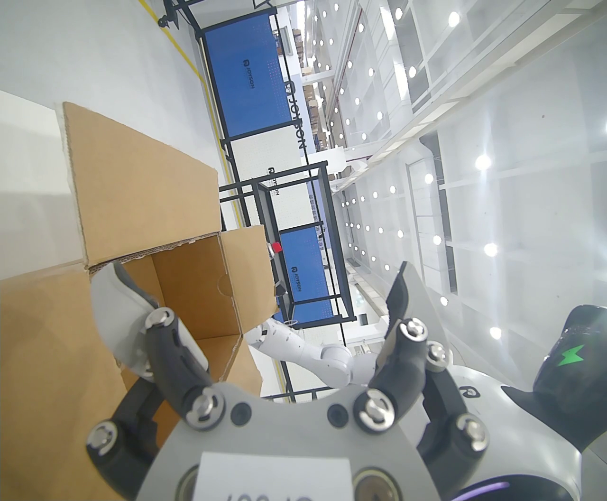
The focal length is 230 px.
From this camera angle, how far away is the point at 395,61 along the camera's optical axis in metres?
3.945

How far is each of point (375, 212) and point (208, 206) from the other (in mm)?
6801

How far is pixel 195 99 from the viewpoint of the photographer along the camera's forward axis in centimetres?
242.3

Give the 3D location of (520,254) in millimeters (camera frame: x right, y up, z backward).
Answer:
(3429, 8, -3180)

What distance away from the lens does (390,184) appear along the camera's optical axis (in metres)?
5.684

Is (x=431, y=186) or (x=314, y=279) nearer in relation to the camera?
(x=314, y=279)

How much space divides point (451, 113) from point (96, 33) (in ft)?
16.126

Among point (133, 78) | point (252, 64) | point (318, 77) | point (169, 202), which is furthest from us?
point (318, 77)

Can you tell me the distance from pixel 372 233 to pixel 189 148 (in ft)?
18.923

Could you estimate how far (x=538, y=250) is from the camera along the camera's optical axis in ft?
9.626

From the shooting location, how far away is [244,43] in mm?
2742

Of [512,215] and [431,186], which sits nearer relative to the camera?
[512,215]

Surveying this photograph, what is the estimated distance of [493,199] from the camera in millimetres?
3427

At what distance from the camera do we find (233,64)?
280.2 centimetres

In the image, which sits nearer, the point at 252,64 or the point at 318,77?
the point at 252,64

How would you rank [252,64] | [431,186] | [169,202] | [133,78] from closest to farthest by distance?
[169,202]
[133,78]
[252,64]
[431,186]

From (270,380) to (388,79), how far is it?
569.4 centimetres

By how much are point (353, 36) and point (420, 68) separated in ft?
5.851

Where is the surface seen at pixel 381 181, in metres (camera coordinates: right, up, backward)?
(2.439, 1.938, -5.974)

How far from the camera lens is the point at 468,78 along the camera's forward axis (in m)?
3.027

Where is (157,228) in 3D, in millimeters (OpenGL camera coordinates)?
(-140, 28, -237)

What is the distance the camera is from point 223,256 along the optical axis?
1.512 feet

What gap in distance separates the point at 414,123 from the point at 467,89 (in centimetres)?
91.3
